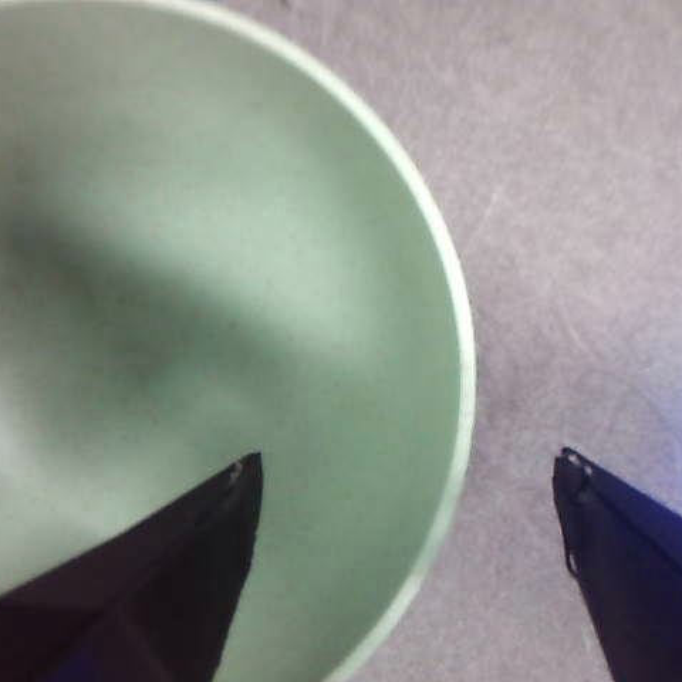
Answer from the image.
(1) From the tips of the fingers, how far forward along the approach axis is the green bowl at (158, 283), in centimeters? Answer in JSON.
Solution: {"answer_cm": 8.6}
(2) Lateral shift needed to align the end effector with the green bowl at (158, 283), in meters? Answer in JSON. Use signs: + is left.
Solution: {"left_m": 0.081}
